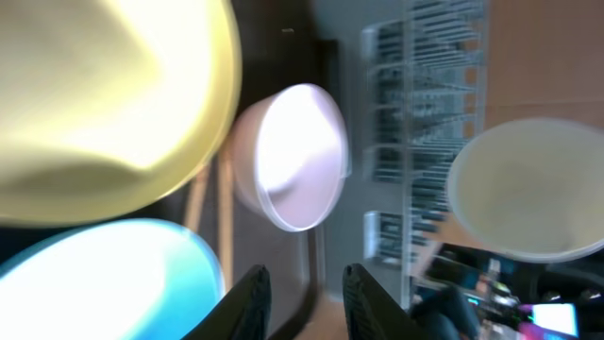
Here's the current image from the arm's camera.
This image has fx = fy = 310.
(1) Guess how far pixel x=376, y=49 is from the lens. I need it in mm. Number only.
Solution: 304
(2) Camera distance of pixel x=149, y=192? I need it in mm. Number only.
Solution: 183
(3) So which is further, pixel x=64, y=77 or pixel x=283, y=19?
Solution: pixel x=283, y=19
